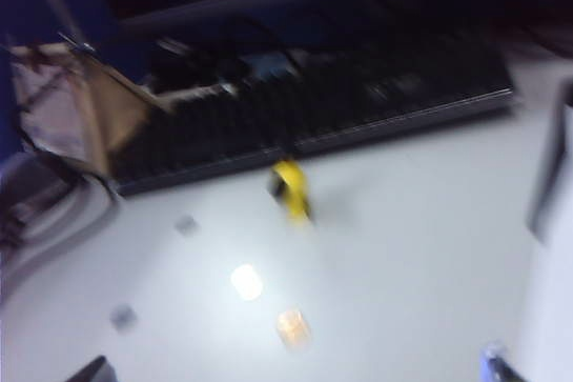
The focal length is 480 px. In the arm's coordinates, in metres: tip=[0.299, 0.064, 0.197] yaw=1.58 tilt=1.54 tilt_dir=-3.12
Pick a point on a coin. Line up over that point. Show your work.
Coin: pixel (293, 328)
Going straight down, the gripper lands: below the image
Gap right in the image ≈ -0.082 m
Gap up in the image ≈ 0.156 m
Image right, in the arm's axes = (cos(yaw), sin(yaw)) = (cos(1.58), sin(1.58)) = (-0.009, 1.000)
Image up, in the arm's axes = (-sin(yaw), cos(yaw)) = (-1.000, -0.009)
Move = gap right × image right + gap up × image up = -0.082 × (-0.009, 1.000) + 0.156 × (-1.000, -0.009) = (-0.155, -0.083) m
New position = tip + move = (0.299, 0.064) + (-0.155, -0.083) = (0.144, -0.019) m
Length of the move = √((-0.155)² + (-0.083)²) = 0.176 m
Already lined up (within 0.02 m)? 0.176 ≥ 0.02, so no
